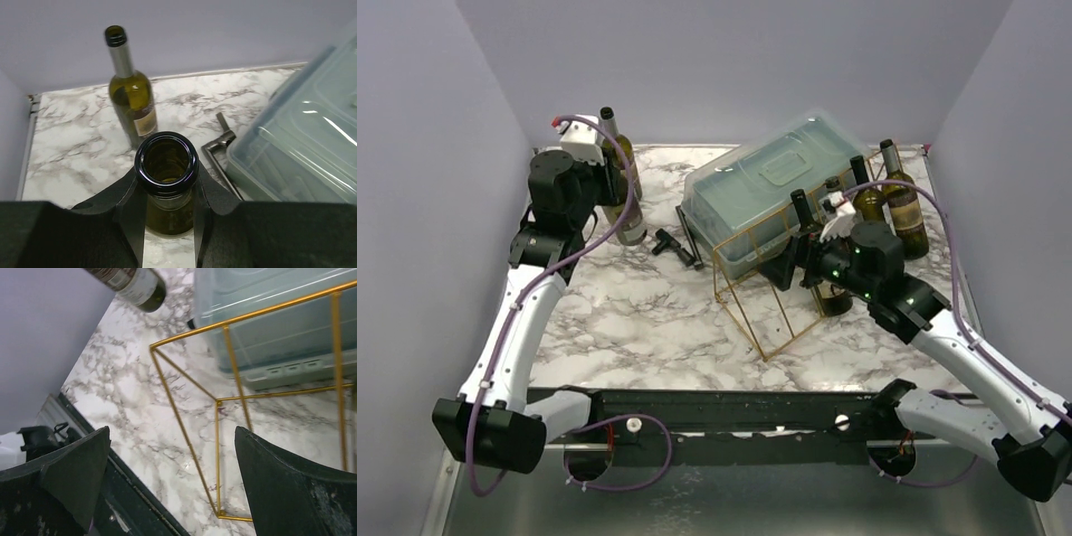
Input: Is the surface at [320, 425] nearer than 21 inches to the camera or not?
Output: Yes.
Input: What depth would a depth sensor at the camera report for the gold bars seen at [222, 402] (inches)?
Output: About 16.0 inches.
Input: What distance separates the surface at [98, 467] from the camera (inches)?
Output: About 5.0 inches.
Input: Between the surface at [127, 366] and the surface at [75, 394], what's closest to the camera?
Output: The surface at [127, 366].
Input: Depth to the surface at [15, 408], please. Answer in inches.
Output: About 26.3 inches.
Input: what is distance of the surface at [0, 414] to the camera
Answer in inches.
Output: About 25.5 inches.
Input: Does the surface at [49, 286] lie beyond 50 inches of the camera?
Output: No.
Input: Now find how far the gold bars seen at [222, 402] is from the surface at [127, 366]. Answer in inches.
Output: About 11.2 inches.
